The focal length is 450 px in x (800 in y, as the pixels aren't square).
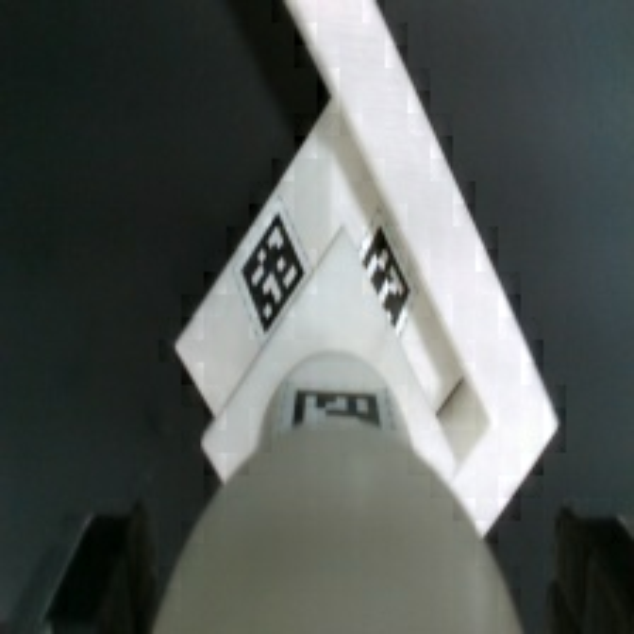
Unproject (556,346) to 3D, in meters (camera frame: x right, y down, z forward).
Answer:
(0.106, 0.009, 0.202)

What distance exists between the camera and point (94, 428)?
195mm

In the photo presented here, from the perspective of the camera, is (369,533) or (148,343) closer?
(369,533)

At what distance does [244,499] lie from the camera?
75 millimetres

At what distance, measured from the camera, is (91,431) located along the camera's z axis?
19.5cm

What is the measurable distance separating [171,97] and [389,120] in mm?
87

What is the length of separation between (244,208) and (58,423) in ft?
0.318

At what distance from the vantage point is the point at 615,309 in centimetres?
20.2

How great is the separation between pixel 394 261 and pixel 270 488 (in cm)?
11.3

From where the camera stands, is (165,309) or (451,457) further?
(165,309)

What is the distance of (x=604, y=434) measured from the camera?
0.685 feet

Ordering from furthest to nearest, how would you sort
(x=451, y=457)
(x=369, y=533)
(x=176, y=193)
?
(x=176, y=193) → (x=451, y=457) → (x=369, y=533)

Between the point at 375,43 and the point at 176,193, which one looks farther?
the point at 176,193

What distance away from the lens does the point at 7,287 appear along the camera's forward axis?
18.5 centimetres

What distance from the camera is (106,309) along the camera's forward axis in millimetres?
189

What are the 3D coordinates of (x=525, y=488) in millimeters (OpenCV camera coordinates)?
(95, 46, 210)

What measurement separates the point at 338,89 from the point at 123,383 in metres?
0.116

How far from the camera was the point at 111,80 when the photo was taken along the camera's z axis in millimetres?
177

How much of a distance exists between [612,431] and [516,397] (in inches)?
2.89

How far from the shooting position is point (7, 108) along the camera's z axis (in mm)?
176

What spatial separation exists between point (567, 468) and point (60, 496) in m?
0.230

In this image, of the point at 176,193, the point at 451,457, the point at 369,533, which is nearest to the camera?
the point at 369,533

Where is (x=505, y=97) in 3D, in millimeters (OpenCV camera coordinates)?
(77, -50, 187)
